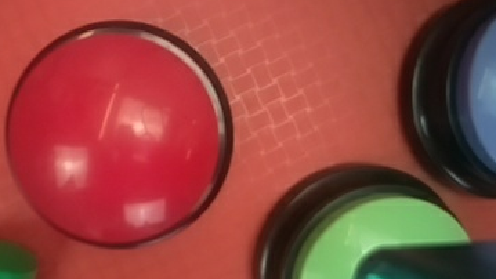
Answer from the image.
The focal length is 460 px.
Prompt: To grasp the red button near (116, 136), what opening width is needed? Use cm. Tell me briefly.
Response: About 7.8 cm across.

